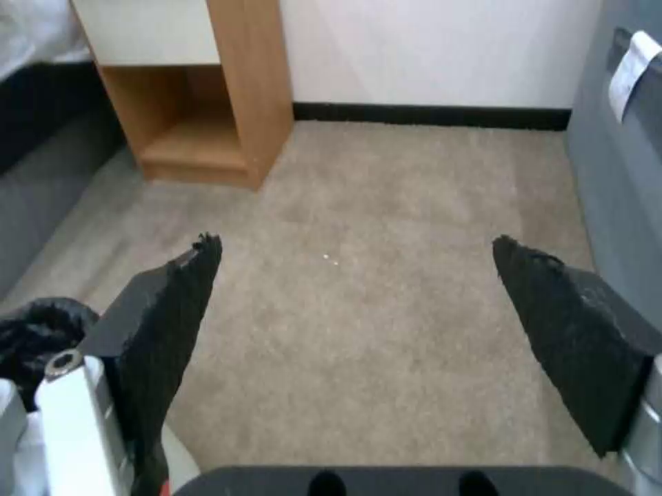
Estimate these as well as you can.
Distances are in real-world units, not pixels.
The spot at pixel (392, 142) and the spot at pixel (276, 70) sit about 0.38 metres from each other.
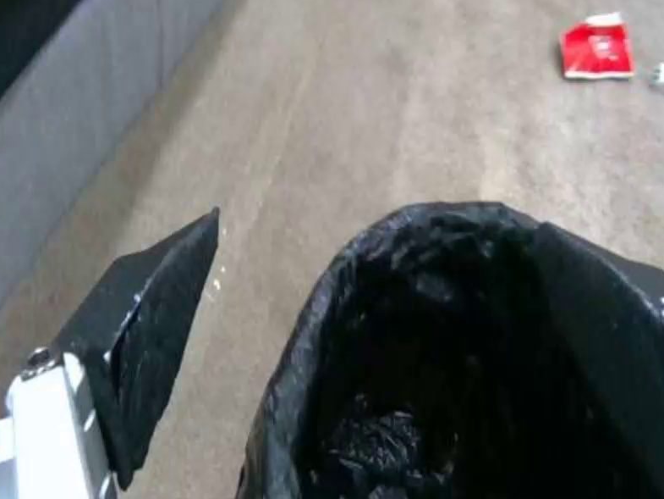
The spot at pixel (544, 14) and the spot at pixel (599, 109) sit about 0.21 metres from each other.
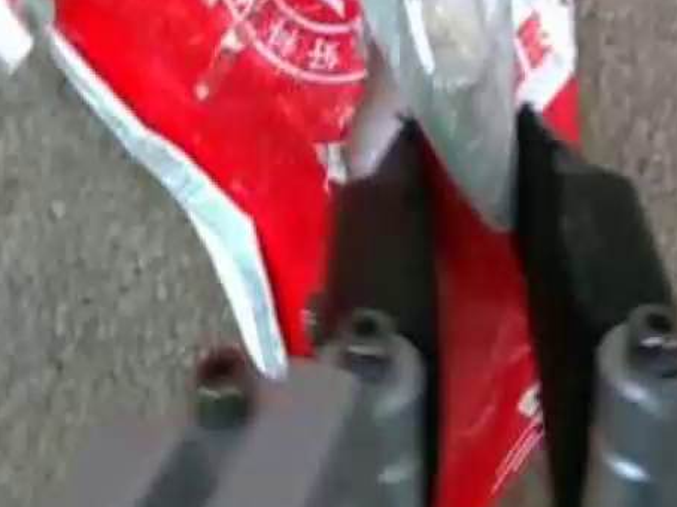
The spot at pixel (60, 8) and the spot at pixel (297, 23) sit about 0.04 metres from each other.
